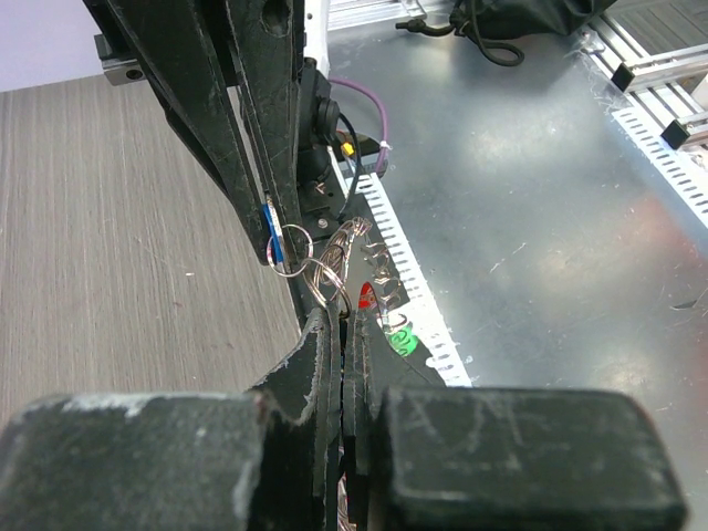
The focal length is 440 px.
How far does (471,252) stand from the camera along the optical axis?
0.470 metres

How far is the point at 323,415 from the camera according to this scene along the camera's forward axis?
0.040 m

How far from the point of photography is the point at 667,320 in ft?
1.430

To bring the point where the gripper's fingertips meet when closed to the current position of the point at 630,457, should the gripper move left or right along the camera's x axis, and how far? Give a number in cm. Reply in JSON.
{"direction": "right", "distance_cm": 2.3}

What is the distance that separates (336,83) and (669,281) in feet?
1.524

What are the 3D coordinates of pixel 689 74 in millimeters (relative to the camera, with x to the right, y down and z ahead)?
(470, -271, 604)

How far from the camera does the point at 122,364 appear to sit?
40.8 cm

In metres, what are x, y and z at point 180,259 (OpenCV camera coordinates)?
(-0.186, -0.009, 0.463)

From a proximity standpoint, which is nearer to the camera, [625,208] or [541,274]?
[541,274]

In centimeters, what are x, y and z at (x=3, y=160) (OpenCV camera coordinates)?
(-42.8, -13.0, 52.4)

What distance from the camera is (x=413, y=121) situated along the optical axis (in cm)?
56.0

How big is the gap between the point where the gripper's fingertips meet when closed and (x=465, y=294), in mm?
319

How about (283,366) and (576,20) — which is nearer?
(283,366)

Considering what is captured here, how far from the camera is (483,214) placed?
0.494 metres

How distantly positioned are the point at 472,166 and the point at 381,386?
0.488 metres

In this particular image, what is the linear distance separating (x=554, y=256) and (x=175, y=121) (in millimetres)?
421

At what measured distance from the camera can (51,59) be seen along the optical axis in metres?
0.583

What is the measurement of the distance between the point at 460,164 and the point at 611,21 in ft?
1.320

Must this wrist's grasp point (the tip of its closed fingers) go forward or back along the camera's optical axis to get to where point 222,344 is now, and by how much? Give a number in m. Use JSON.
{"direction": "forward", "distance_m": 0.271}

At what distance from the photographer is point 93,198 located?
499 mm

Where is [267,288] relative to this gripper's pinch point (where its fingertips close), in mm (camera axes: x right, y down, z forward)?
(-87, 3, 300)

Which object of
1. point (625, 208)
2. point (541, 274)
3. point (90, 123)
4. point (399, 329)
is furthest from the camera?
point (90, 123)

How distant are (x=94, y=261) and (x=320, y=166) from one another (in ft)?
0.861

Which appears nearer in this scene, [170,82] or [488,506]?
[488,506]

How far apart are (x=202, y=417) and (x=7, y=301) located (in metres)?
0.531

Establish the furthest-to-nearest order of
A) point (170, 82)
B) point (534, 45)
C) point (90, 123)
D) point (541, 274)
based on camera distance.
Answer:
point (534, 45)
point (90, 123)
point (541, 274)
point (170, 82)

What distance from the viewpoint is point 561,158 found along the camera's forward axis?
0.534m
